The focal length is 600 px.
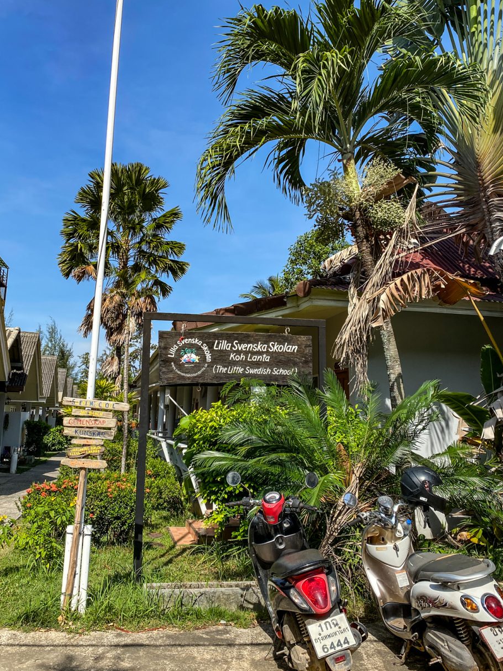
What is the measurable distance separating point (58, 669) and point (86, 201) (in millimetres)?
14018

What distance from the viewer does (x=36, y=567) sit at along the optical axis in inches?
247

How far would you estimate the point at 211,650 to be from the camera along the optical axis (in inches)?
183

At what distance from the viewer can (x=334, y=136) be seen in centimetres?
762

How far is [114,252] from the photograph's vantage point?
54.5 ft

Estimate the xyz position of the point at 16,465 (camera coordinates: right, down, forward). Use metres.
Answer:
(-7.78, 4.30, 19.92)

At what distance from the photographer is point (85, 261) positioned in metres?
16.9

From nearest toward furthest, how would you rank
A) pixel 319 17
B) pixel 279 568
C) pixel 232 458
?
pixel 279 568 → pixel 232 458 → pixel 319 17

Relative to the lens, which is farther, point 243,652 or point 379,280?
point 379,280

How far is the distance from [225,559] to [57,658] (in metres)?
2.67

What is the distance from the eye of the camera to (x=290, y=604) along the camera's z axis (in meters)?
3.88

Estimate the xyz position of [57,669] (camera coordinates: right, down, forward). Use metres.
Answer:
(-1.31, 2.25, 4.16)

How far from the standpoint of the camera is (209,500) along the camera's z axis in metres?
6.52

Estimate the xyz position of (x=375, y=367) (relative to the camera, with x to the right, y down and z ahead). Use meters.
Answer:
(1.80, 0.45, 8.80)

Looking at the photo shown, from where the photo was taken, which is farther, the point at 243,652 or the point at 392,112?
the point at 392,112

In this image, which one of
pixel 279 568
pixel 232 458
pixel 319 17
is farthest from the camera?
pixel 319 17

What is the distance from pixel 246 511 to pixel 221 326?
4.66m

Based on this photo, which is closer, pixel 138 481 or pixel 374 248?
pixel 138 481

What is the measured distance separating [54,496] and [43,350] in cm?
5782

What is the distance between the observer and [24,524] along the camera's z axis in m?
6.76

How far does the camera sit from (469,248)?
30.1 feet

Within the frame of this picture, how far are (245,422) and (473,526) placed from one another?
2.82 metres

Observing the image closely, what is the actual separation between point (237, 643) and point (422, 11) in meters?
7.99
